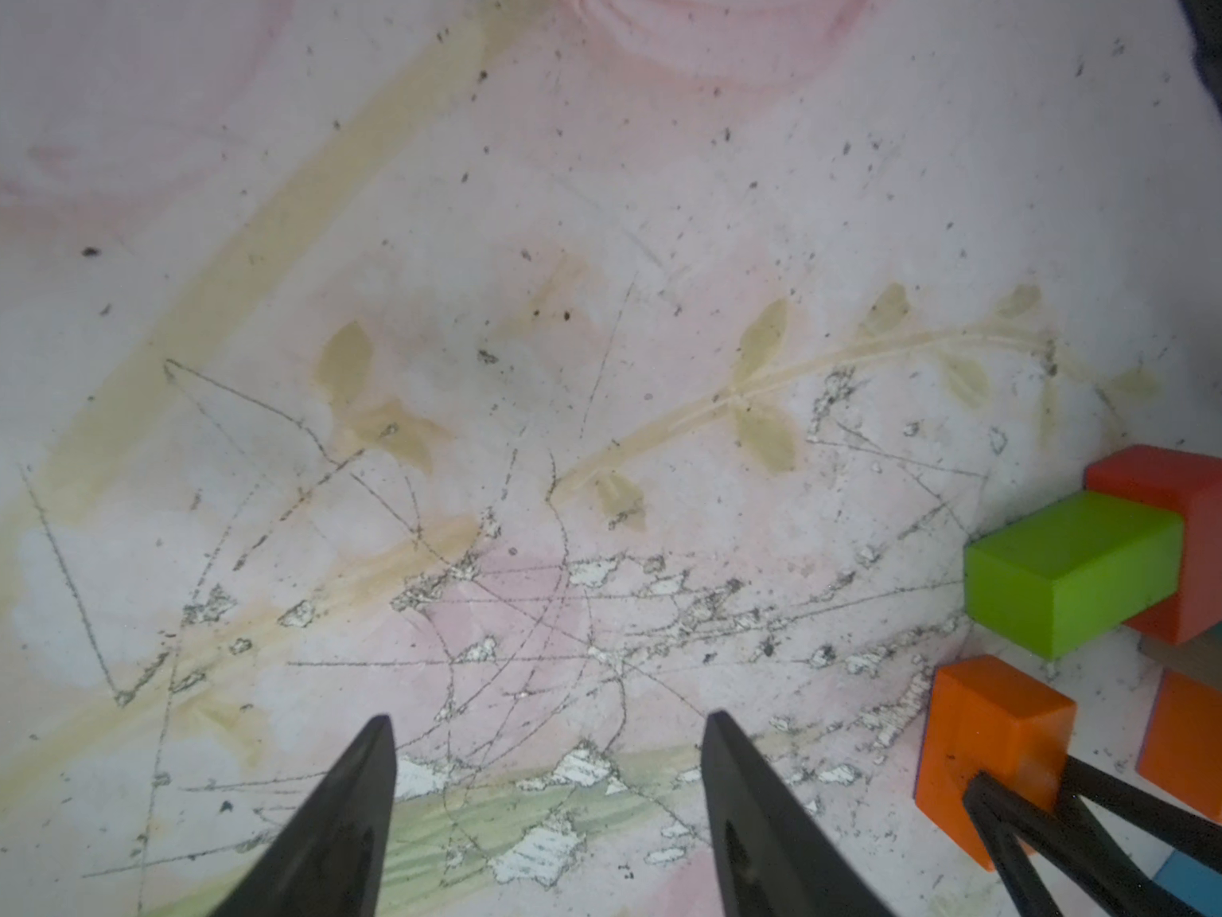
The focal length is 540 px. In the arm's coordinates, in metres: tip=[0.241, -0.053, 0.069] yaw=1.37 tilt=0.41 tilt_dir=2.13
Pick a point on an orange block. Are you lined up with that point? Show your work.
Orange block: pixel (998, 719)
Going straight down, the gripper lands at: (490, 599)
Error right in the image ≈ 0.170 m
Error up in the image ≈ -0.055 m
Image right, in the arm's axes = (cos(yaw), sin(yaw)) = (cos(1.37), sin(1.37)) = (0.199, 0.980)
Image up, in the arm's axes = (-sin(yaw), cos(yaw)) = (-0.980, 0.199)
Move = error right × image right + error up × image up = 0.170 × (0.199, 0.980) + (-0.055) × (-0.980, 0.199) = (0.088, 0.156) m
Target = tip + move = (0.241, -0.053) + (0.088, 0.156) = (0.329, 0.103) m
Length of the move = √(0.088² + 0.156²) = 0.179 m
Lined up (within 0.02 m)? 0.179 ≥ 0.02, so no
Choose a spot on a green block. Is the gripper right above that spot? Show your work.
Green block: pixel (1072, 569)
Going straight down, the gripper lands at: (490, 599)
Error right in the image ≈ 0.183 m
Error up in the image ≈ -0.003 m
Image right, in the arm's axes = (cos(yaw), sin(yaw)) = (cos(1.37), sin(1.37)) = (0.199, 0.980)
Image up, in the arm's axes = (-sin(yaw), cos(yaw)) = (-0.980, 0.199)
Move = error right × image right + error up × image up = 0.183 × (0.199, 0.980) + (-0.003) × (-0.980, 0.199) = (0.039, 0.179) m
Target = tip + move = (0.241, -0.053) + (0.039, 0.179) = (0.280, 0.126) m
Length of the move = √(0.039² + 0.179²) = 0.183 m
Lined up (within 0.02 m)? 0.183 ≥ 0.02, so no
